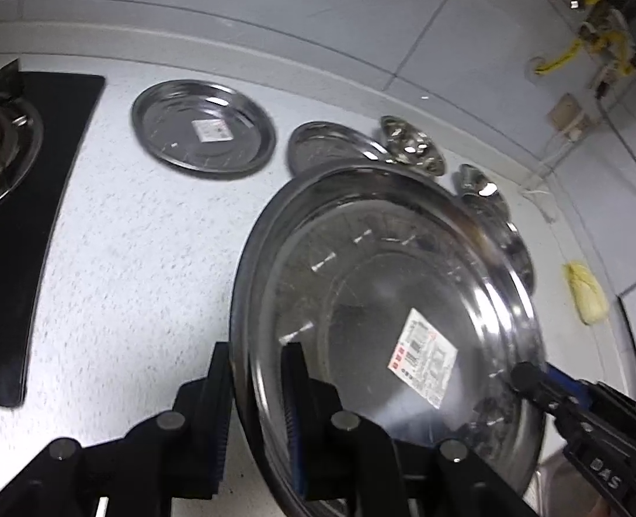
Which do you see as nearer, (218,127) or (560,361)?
(218,127)

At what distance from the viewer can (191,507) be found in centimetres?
19.0

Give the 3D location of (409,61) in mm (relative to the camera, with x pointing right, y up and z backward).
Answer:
(160, 318, -512)

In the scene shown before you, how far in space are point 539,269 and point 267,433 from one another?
0.702 meters

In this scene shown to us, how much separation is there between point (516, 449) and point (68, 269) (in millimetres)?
334

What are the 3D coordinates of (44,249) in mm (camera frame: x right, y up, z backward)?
(-215, 7, -224)

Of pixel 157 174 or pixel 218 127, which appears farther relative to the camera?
pixel 218 127

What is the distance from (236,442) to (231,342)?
16.1 centimetres

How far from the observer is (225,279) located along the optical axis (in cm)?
29.7

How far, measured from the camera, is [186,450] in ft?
0.222

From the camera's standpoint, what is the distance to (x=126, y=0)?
1.086 ft

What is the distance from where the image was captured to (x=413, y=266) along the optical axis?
18.5cm

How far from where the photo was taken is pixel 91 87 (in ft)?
1.099

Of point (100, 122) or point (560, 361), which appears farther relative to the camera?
point (560, 361)

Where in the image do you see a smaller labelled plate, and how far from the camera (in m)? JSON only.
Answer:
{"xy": [204, 131], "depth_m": 0.383}

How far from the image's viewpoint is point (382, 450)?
2.67 inches

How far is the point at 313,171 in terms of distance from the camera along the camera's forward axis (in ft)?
0.527

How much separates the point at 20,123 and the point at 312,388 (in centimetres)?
38.6
